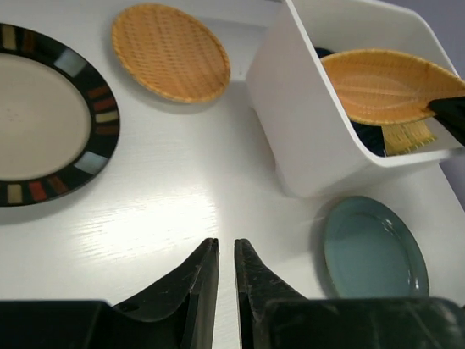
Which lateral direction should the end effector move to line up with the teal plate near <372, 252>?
right
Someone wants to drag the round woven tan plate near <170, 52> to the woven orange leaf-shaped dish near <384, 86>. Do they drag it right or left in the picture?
right
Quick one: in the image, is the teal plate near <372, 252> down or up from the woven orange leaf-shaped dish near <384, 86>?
down
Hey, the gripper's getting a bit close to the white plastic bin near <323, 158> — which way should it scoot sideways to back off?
left
